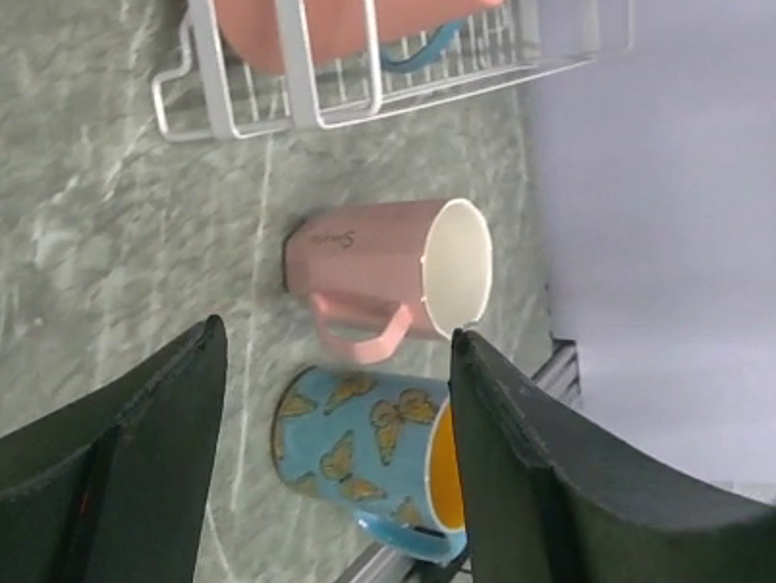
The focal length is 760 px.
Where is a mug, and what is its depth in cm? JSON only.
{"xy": [398, 271], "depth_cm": 41.1}
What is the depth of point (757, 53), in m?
0.72
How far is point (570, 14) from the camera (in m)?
0.81
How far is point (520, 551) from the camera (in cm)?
8.1
